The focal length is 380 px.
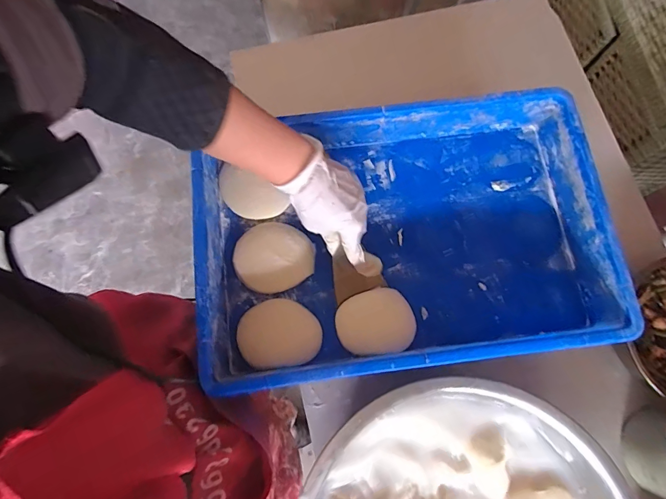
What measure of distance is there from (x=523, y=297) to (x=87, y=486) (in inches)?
18.10

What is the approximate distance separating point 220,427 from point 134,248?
1.168 meters

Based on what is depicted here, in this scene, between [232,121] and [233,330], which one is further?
[233,330]

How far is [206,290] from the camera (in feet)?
1.351

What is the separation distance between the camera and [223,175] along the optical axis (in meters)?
0.509

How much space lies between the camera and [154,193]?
1.431 m

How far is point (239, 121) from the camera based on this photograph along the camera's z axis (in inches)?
12.78

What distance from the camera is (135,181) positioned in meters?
1.452

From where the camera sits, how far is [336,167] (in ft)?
1.339

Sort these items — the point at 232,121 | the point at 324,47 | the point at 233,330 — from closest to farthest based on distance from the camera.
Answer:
1. the point at 232,121
2. the point at 233,330
3. the point at 324,47

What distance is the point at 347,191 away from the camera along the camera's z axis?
16.06 inches

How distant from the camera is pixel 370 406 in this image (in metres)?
0.433

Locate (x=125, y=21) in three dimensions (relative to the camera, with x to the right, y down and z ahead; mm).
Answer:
(-138, -151, 252)

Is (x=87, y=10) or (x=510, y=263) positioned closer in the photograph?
(x=87, y=10)

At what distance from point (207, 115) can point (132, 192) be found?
4.347 ft

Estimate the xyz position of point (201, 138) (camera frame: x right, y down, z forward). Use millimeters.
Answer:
(-106, -90, 307)

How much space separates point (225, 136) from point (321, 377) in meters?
0.247

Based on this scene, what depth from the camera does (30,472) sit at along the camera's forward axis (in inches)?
6.46

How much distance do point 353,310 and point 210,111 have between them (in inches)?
10.79

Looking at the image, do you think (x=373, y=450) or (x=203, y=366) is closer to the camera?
(x=203, y=366)

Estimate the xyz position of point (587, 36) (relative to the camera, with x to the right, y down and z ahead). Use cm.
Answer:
(66.3, -55.4, 98.7)

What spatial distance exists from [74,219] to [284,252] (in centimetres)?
132.7

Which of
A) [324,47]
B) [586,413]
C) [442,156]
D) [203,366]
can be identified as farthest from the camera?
[324,47]
